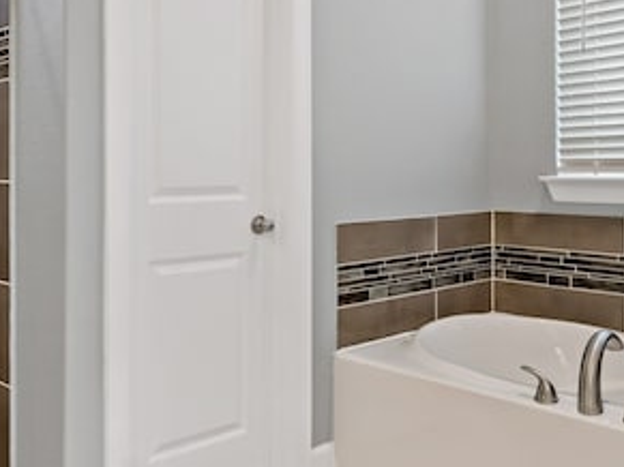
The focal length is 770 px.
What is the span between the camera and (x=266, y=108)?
252 centimetres

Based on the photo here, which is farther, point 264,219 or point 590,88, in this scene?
point 590,88

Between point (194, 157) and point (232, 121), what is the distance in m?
0.19

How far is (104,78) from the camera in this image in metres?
2.00

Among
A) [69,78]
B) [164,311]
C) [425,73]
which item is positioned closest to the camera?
[69,78]

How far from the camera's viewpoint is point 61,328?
2.00 meters

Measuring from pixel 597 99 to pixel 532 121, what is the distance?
0.27 meters

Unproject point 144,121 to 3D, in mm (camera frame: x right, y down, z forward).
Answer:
(-490, -330, 2206)

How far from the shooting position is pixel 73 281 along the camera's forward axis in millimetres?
1989

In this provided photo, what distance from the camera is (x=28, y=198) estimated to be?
6.81 feet

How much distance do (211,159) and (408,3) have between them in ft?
3.44

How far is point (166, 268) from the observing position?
91.3 inches

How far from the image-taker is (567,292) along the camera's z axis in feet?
10.3

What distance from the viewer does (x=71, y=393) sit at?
202cm

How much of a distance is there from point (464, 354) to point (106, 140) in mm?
1669

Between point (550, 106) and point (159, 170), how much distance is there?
5.50 ft

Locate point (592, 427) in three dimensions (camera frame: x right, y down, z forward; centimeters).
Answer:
(72, 49, 207)

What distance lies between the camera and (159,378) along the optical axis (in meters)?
2.34

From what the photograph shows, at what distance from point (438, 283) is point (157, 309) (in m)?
1.24

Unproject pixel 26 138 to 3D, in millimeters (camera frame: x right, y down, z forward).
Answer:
(-785, -263, 2061)

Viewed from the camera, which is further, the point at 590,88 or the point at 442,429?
the point at 590,88

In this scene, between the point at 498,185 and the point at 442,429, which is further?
the point at 498,185

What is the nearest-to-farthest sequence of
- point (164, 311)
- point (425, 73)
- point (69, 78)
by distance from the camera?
1. point (69, 78)
2. point (164, 311)
3. point (425, 73)
